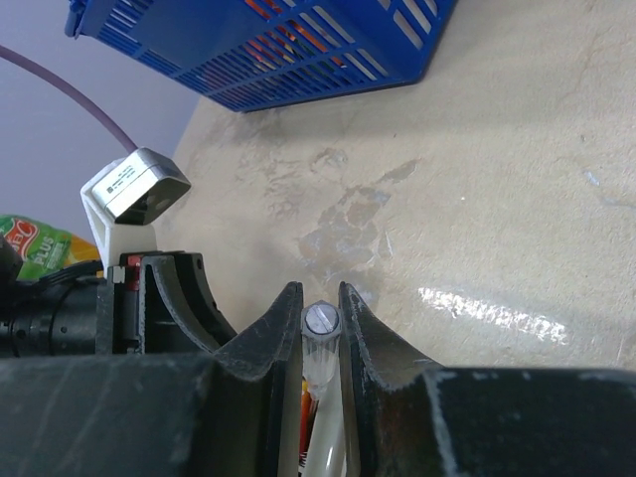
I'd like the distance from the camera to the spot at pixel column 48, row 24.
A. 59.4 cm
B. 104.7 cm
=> A
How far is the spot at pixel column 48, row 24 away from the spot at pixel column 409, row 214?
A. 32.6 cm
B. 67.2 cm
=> B
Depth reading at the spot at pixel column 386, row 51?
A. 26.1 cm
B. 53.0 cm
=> A
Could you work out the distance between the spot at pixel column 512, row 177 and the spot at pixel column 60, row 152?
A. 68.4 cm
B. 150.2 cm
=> A
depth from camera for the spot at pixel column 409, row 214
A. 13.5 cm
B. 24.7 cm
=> B
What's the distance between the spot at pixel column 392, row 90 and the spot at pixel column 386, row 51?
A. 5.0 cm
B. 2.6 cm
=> A
